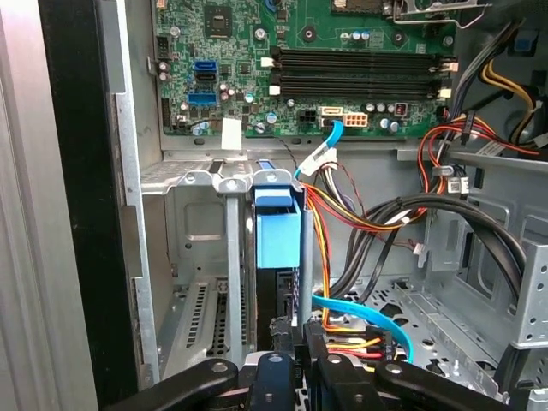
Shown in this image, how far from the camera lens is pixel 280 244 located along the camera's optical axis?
6.41 inches

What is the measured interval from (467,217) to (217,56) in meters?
0.224

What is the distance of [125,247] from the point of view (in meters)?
0.141

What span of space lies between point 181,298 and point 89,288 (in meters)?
0.155

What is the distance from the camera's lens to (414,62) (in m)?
0.280

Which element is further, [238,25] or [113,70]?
[238,25]

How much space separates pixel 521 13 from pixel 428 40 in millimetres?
65

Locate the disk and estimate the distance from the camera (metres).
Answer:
(279, 230), 0.161 metres

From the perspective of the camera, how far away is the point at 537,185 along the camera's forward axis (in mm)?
209

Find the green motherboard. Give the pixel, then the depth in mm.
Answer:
(300, 60), 270 mm

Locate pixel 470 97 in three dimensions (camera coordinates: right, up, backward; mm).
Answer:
(180, 103, -307)

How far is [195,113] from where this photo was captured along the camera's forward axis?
276mm

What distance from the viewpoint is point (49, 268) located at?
1.027 feet

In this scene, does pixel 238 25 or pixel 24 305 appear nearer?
pixel 238 25

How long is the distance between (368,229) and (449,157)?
0.101m

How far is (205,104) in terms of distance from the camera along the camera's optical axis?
27.3cm

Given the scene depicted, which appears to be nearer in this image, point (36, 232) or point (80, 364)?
point (36, 232)

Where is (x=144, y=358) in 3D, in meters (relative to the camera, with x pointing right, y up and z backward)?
(-0.061, -0.070, -0.158)

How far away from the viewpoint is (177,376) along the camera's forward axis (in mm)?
99
